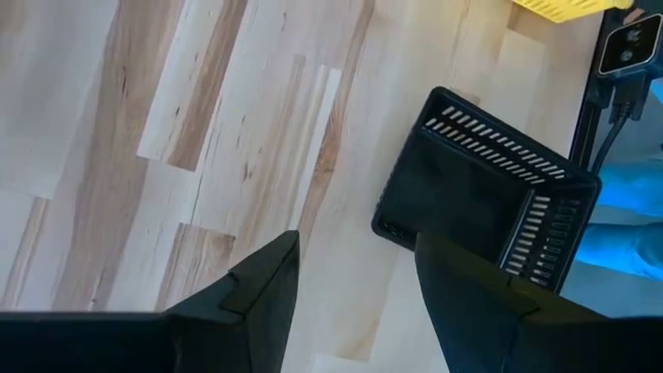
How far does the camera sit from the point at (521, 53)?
309 mm

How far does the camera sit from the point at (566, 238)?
267 mm

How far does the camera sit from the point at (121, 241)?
250 mm

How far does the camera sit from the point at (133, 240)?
252 mm

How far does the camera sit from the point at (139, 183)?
252 mm

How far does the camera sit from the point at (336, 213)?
280 mm

